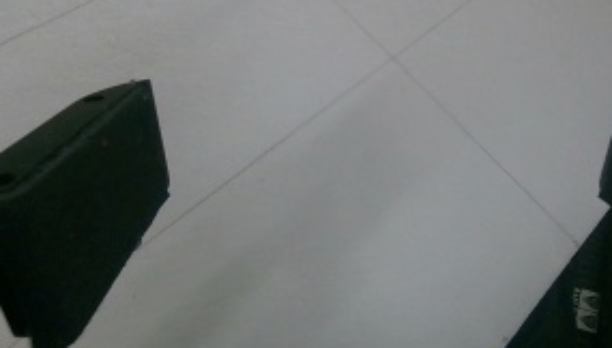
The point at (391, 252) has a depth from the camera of 16.7 cm.
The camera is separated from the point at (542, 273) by 17.1 cm.
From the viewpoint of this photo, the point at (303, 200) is 17.0 cm away.
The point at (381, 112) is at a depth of 18.6 cm.
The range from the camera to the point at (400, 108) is 18.8 cm.
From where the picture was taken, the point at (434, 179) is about 17.9 cm away.
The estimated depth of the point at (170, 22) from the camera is 19.0 cm.
